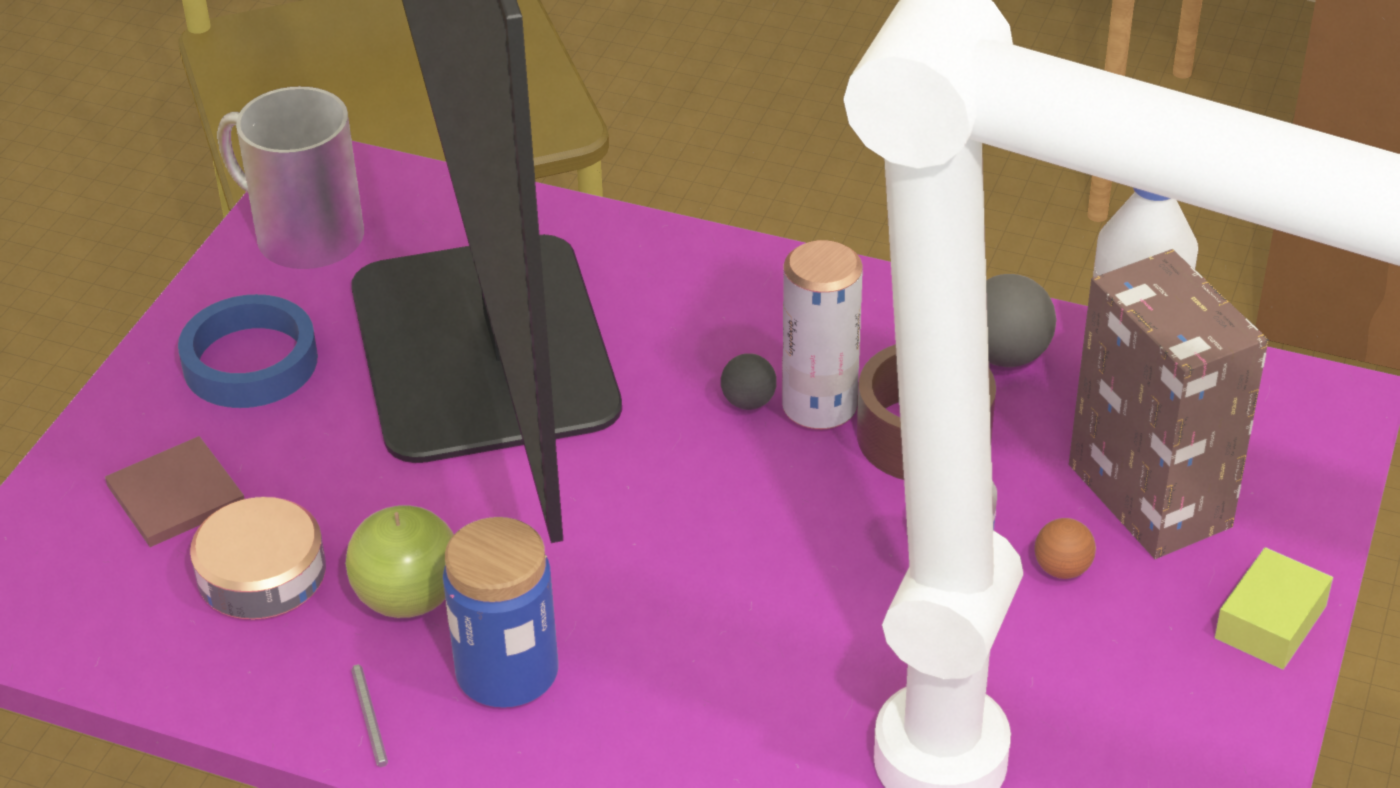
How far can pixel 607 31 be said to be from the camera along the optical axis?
3.731m

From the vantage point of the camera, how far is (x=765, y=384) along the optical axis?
1.685m

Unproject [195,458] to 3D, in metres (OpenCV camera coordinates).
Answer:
(-0.349, 0.045, 1.668)

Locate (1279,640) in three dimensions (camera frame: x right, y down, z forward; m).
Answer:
(0.363, 0.154, 1.510)

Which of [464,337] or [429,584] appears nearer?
[429,584]

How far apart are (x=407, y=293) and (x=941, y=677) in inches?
23.70

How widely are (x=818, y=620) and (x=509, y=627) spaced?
8.62 inches

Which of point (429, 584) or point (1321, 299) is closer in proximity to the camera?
point (429, 584)

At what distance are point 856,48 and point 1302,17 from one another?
696mm

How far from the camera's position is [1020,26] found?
3.723 meters

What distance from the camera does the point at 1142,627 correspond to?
1.552m

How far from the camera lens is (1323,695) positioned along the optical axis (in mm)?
1508

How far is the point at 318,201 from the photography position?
5.886 feet

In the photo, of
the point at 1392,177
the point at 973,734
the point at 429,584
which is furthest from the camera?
the point at 429,584

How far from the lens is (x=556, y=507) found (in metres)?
1.450

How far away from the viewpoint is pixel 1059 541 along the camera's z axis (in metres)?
1.559

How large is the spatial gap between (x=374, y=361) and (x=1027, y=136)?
2.431 ft

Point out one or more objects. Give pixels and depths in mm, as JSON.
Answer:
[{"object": "tile", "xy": [173, 490], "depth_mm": 1646}, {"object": "ball", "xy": [1017, 320], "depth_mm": 1691}]
